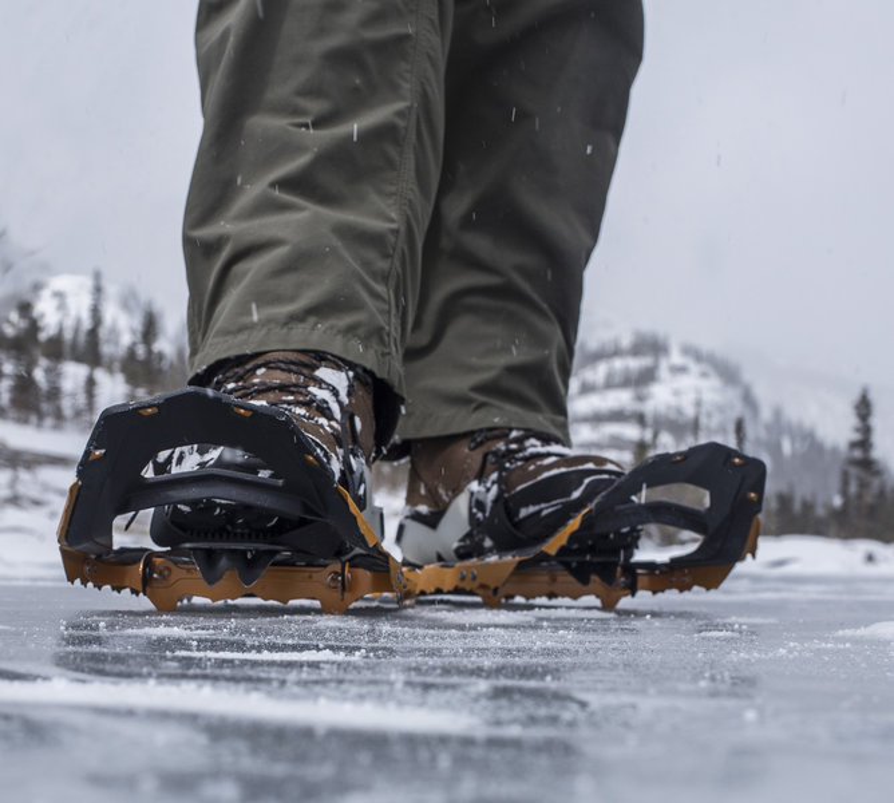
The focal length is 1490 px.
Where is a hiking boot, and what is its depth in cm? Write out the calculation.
Position in the image: (494, 494)
Endpoints: (403, 518), (614, 465)
Size in pixels = √((614 - 403)² + (518 - 465)²) = 218 px
Physical size ≈ 16.0 cm
Depth = focal length × physical size / size in pixels = 1490 × 16.0 / 218 = 109.4 cm
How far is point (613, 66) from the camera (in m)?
1.121
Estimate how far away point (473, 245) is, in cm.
111.5
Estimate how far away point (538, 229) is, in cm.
111.5
